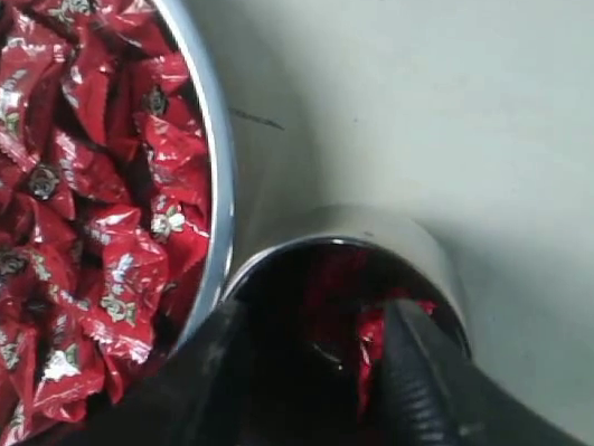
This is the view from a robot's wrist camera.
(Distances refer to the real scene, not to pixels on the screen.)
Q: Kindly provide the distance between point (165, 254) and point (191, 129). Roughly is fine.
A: roughly 0.05 metres
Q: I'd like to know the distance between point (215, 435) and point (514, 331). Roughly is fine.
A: roughly 0.15 metres
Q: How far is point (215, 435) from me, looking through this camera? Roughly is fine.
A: roughly 0.09 metres
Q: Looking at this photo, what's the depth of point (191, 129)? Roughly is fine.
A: roughly 0.20 metres
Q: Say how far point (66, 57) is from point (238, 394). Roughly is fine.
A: roughly 0.14 metres
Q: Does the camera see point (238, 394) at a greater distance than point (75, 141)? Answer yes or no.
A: no
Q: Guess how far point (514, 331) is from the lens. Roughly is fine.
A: roughly 0.21 metres
